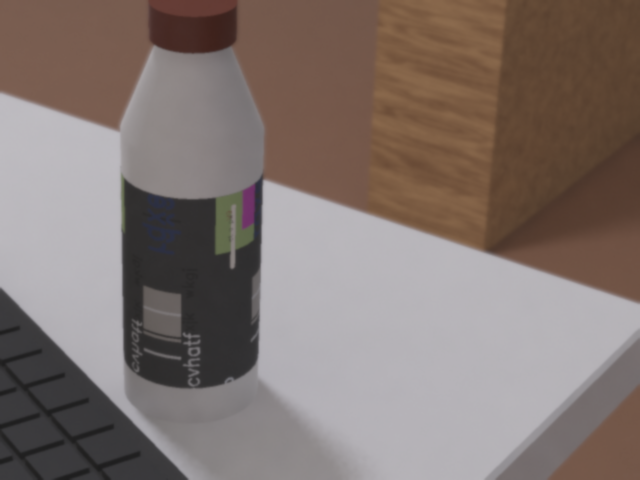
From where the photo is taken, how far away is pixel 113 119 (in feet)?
8.544

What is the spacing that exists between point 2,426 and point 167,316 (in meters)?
0.068

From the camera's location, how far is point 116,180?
2.711 ft

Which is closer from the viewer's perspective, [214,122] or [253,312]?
[214,122]

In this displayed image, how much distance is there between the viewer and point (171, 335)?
0.636m

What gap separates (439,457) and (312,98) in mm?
2080

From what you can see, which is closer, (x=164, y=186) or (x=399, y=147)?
(x=164, y=186)

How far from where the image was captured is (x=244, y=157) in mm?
612

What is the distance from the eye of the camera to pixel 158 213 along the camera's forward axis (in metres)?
0.615

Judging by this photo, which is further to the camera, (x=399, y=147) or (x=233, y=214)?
(x=399, y=147)

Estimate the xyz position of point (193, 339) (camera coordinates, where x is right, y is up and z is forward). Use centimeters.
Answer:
(-4.5, -3.5, 63.6)

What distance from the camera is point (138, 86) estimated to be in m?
0.614

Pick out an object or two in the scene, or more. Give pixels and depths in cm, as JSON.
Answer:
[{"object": "bottle", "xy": [191, 220], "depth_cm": 61.4}]

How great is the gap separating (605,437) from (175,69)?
1397mm

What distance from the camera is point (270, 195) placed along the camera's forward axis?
0.819m

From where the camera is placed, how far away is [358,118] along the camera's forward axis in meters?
2.640

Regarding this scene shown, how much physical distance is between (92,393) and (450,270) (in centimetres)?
18.6

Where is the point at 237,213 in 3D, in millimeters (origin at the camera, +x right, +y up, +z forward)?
(-28, 9, 620)
